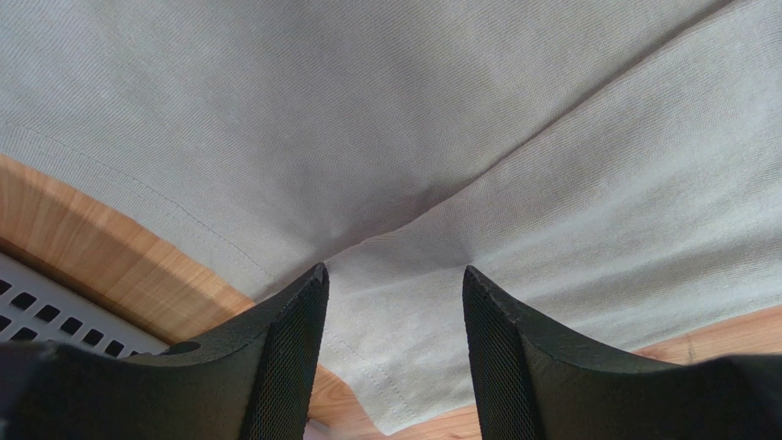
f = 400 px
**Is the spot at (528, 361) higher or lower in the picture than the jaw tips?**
lower

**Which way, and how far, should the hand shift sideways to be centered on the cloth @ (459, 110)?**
right by 0.7 inches

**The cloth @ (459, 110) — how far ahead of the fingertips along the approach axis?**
0.8 inches

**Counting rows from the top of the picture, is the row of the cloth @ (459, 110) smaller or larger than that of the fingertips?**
smaller

